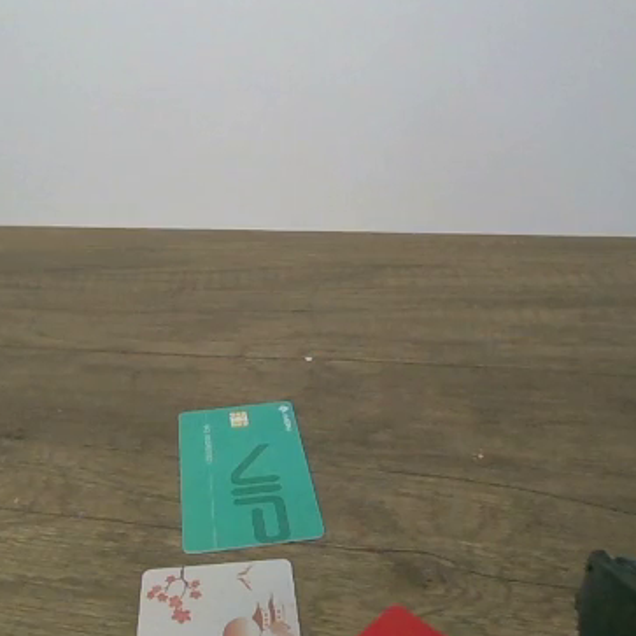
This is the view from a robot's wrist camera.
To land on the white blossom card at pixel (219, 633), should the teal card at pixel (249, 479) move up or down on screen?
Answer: Down.
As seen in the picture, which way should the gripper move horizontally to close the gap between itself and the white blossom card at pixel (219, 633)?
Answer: Left.
